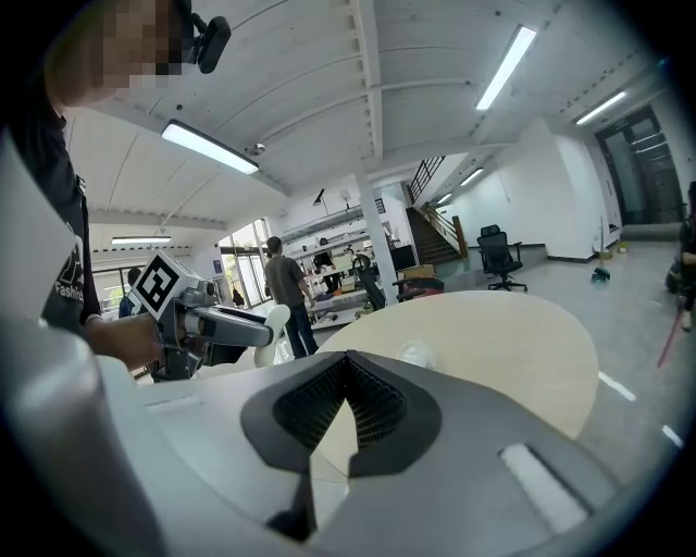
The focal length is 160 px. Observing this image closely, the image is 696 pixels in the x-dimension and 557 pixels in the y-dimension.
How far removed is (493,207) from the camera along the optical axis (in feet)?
12.072

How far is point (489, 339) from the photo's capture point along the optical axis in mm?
399

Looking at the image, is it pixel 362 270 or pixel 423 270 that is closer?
pixel 362 270

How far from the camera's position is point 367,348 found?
61.5 centimetres

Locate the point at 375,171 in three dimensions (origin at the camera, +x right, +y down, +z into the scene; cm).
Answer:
(54.1, -204.9, 289.4)

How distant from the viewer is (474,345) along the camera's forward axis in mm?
411

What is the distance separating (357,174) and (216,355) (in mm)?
3236

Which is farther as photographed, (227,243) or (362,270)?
(227,243)

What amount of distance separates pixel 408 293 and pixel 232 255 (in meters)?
6.383

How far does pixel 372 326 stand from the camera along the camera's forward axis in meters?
0.819

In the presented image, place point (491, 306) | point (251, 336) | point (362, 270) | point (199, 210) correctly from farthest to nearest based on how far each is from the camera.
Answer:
1. point (199, 210)
2. point (362, 270)
3. point (491, 306)
4. point (251, 336)

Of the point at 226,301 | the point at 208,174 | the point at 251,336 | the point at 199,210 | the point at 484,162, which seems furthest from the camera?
the point at 226,301

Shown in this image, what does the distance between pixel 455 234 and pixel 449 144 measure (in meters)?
2.786

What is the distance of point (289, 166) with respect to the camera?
7.878 ft

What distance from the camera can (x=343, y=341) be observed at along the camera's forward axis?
0.738 m

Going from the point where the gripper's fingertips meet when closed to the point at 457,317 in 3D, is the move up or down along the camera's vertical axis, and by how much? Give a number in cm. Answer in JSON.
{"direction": "down", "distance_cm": 12.7}

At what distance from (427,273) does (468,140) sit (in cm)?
287.5

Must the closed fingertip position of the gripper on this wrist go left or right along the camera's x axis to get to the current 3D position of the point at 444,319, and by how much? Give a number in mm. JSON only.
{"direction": "right", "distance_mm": 428}

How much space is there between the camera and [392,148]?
2542mm

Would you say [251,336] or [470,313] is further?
[470,313]

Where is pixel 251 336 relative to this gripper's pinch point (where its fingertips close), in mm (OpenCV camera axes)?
(-97, 13, 50)

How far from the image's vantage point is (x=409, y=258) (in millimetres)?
4412

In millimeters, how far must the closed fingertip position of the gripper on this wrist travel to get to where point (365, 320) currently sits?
859

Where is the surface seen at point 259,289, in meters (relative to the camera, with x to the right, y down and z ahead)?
(-3.437, 0.557, 5.899)

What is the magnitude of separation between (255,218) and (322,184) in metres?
1.730

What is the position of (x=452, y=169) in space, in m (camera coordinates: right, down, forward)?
(2.760, -2.807, 3.456)

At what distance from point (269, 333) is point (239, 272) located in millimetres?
6509
